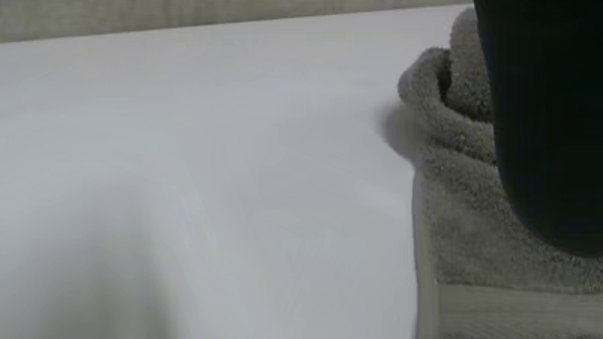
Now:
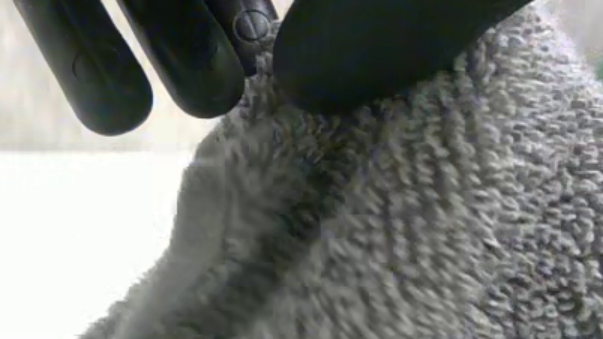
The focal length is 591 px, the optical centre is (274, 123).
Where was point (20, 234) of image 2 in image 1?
[267, 75]
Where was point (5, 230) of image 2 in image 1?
[254, 73]
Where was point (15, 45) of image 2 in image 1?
out of view
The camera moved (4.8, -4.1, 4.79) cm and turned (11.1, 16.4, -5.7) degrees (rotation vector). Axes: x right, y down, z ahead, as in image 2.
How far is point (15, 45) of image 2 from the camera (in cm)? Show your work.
In image 1: out of view, so can't triangulate
Estimated depth: about 63.9 cm
